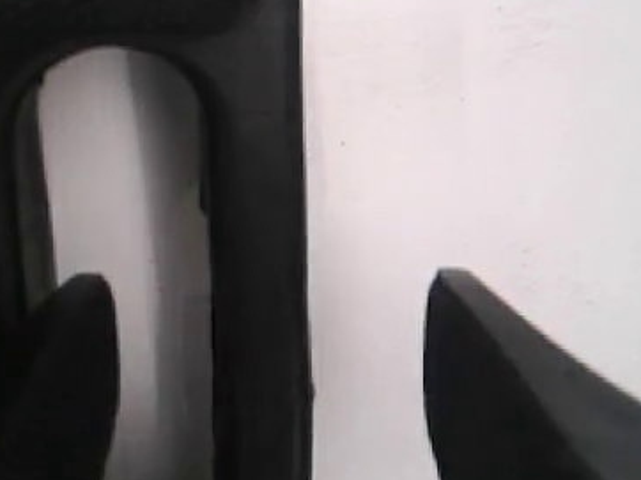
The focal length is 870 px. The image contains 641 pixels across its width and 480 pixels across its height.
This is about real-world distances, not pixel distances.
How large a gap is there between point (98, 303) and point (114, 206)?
52 mm

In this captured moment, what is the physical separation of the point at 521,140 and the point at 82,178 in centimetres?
8.4

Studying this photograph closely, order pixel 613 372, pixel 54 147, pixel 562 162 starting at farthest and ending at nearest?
pixel 613 372, pixel 562 162, pixel 54 147

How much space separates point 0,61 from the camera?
93 mm

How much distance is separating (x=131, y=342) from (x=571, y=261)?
0.293ft

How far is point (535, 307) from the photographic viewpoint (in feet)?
0.61

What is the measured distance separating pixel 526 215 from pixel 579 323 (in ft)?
0.09

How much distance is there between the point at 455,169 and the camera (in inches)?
6.69

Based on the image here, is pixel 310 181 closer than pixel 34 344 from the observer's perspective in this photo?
No

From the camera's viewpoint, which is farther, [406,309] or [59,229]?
[406,309]

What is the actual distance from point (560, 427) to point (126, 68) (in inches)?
3.85

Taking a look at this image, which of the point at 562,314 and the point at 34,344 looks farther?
the point at 562,314

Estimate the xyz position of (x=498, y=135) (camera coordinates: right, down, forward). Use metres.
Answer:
(0.034, -0.020, 0.169)

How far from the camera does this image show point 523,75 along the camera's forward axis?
0.17 metres

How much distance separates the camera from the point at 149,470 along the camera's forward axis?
0.18 metres

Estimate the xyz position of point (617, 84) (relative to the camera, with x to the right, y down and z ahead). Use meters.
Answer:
(0.057, -0.030, 0.172)

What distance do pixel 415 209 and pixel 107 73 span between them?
6.4cm

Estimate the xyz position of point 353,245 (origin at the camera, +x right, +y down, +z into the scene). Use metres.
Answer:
(0.006, 0.001, 0.171)

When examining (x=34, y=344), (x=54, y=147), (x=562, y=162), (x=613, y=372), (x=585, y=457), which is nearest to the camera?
(x=585, y=457)

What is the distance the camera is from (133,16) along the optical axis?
0.09 m

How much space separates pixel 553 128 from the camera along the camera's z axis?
6.76 inches

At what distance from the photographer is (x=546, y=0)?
162 millimetres

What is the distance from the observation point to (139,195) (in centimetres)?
15.7
